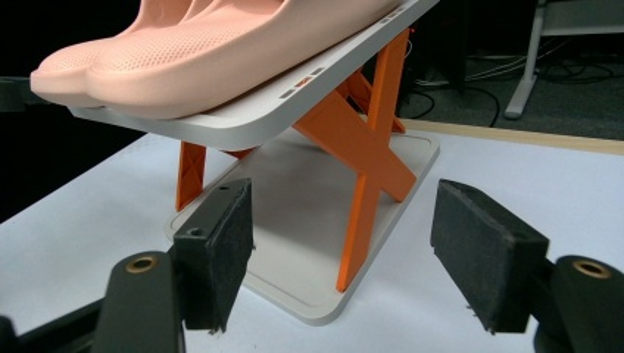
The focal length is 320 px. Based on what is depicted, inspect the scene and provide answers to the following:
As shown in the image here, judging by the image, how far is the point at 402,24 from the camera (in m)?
0.228

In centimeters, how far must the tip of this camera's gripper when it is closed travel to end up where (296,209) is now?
23.2

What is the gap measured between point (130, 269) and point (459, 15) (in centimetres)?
164.0

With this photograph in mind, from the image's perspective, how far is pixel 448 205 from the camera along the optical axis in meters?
0.092

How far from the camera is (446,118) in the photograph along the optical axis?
5.387 ft

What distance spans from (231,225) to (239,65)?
0.109m

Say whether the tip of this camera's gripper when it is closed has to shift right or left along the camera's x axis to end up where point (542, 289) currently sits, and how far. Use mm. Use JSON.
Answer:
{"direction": "right", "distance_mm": 38}

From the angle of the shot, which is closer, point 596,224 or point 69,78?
point 69,78

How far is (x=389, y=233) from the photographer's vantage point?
29.6 cm

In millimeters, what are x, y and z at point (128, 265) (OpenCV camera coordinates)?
(-37, 18, 65)

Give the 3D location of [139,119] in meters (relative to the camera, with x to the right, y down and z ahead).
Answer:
(-0.103, -0.034, 0.190)

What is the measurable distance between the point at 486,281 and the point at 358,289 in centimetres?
20.0

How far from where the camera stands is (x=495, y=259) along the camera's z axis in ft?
0.233

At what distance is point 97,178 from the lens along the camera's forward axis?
53.2 centimetres

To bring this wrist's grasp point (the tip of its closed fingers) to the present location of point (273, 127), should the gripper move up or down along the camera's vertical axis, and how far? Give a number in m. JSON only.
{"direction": "up", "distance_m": 0.029}

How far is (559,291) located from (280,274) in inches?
9.49

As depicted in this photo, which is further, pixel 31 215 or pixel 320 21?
pixel 31 215

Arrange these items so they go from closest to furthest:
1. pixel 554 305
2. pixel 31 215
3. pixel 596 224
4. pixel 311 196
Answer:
pixel 554 305, pixel 596 224, pixel 311 196, pixel 31 215

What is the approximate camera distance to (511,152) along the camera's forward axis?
0.343m

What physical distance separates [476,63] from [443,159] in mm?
2030

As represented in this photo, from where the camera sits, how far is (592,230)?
252 mm

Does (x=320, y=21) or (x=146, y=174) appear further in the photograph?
(x=146, y=174)

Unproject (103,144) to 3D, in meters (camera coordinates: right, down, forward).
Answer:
(-0.661, -0.100, 1.010)

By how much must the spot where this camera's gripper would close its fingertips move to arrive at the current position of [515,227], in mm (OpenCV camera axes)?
(36, 5, -42)

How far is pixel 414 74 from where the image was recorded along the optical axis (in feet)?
6.354

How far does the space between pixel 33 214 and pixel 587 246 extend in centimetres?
68.9

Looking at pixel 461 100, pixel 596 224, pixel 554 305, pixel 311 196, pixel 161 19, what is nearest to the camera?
pixel 554 305
